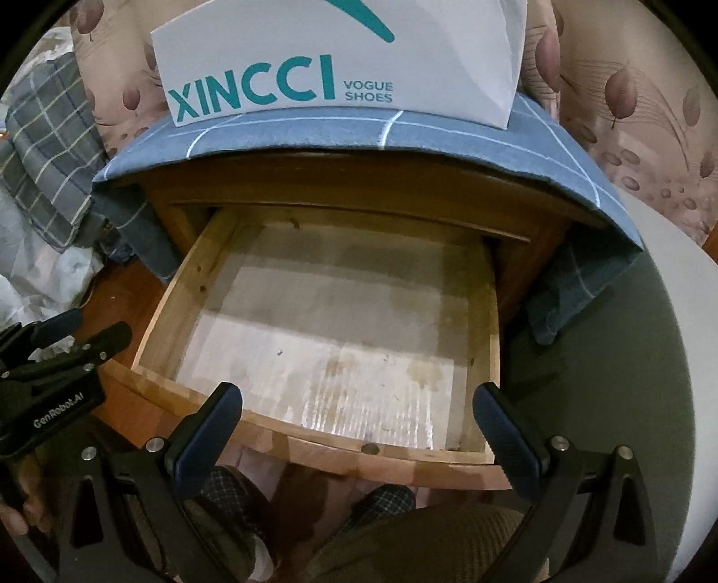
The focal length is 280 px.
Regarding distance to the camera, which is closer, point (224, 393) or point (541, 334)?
point (224, 393)

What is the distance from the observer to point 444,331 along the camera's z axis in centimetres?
31.4

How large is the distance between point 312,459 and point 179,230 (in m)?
0.315

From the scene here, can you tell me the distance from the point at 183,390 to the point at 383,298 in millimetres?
248

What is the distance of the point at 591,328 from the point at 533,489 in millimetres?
269

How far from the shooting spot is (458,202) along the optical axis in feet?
0.617

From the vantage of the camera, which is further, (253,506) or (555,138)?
(253,506)

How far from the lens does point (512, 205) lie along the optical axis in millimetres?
176

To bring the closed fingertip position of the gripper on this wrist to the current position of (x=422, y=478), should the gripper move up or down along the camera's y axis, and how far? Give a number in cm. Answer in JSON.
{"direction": "down", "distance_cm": 6.0}

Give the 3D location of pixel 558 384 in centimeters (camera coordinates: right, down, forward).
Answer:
(24.3, 9.7, 26.0)

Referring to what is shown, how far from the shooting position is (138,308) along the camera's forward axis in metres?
0.649

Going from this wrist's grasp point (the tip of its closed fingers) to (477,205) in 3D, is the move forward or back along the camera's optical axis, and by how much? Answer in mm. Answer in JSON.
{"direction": "forward", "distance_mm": 56}

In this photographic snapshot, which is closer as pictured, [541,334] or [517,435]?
[517,435]

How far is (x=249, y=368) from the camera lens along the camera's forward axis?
0.970ft

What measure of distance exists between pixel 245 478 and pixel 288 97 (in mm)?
592

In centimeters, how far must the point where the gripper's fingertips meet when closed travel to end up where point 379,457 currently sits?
5.0

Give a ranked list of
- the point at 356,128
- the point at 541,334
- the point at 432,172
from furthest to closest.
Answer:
the point at 541,334 > the point at 432,172 > the point at 356,128

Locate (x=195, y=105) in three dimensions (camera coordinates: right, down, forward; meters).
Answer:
(-0.144, -0.177, 0.166)

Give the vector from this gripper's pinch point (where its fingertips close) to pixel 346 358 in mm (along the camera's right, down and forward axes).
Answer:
(-14, 23, 172)

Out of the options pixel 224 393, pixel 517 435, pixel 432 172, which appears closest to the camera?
pixel 517 435

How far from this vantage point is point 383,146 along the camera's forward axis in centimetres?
11.9

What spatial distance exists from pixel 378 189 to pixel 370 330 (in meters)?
0.169

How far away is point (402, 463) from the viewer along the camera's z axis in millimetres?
133

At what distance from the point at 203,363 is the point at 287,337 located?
0.377ft

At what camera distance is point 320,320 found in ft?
1.069

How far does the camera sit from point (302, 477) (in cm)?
44.2

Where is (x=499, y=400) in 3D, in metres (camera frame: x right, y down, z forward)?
(0.051, 0.035, 0.086)
